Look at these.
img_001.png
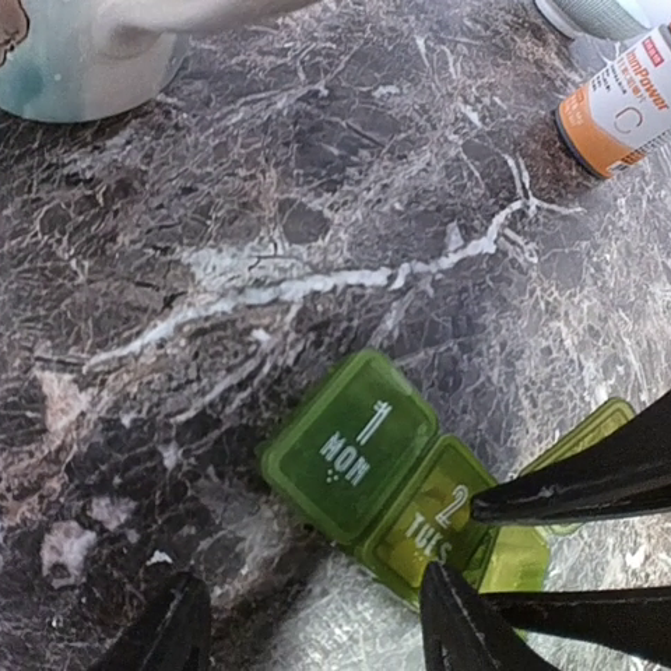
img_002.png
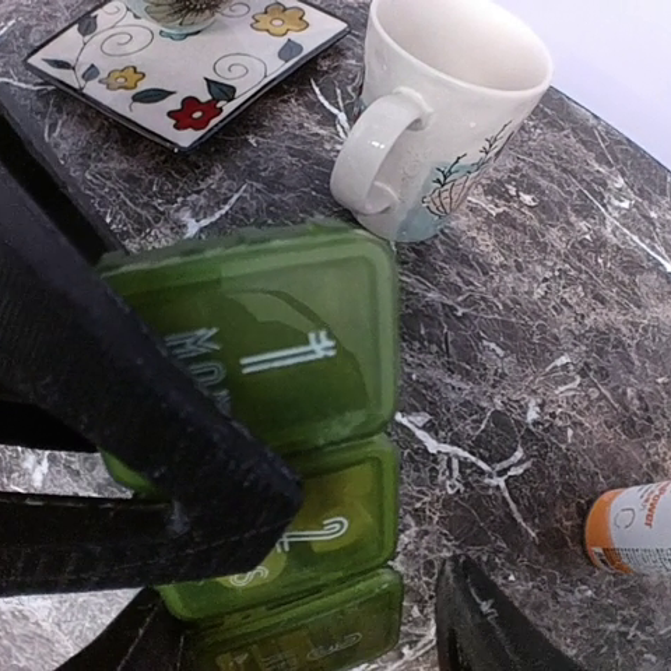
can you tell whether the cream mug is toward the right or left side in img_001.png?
Left
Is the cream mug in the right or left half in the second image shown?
Right
